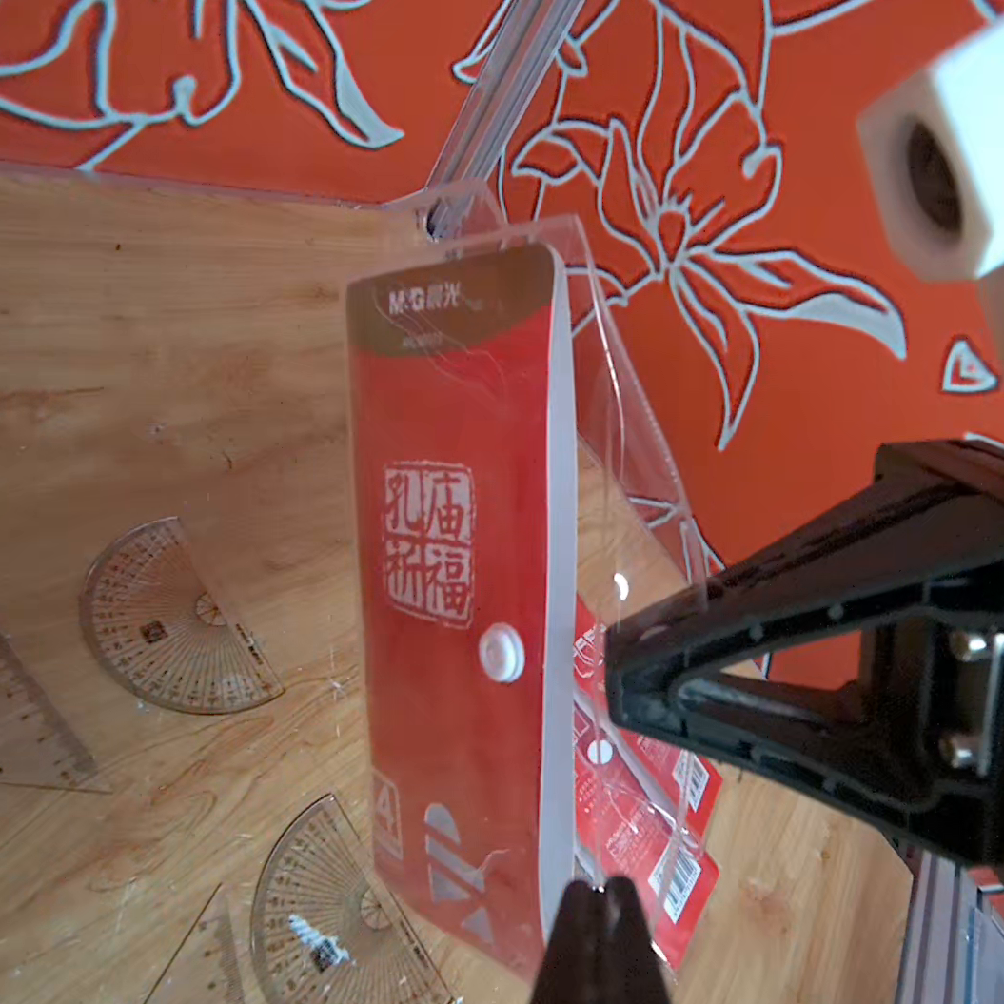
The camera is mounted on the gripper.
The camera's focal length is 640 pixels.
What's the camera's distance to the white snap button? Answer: 14.5 centimetres
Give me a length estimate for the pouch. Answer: 16.3 centimetres
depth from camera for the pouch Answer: 15.0 centimetres
